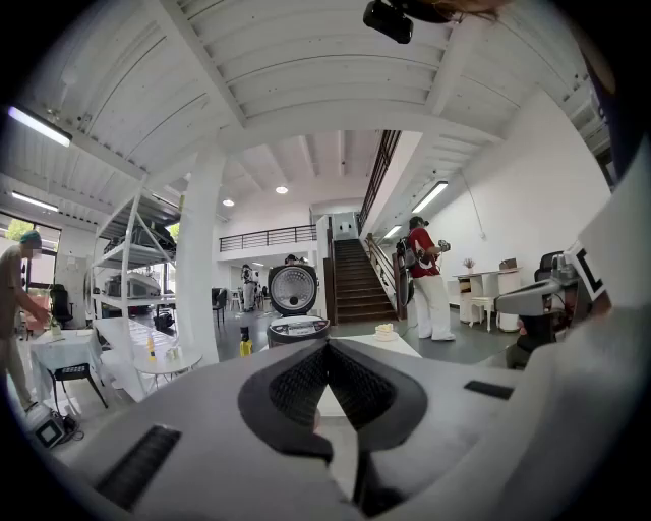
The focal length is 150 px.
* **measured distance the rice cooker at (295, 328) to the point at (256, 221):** 24.3 feet
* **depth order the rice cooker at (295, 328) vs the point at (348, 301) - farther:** the point at (348, 301)
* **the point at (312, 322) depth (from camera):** 1.7 feet
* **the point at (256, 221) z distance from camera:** 22.4 feet
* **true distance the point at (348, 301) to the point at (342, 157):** 18.2 feet
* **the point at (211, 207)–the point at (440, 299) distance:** 8.9 feet
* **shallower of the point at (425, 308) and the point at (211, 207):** the point at (211, 207)
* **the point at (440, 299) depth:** 5.1 feet
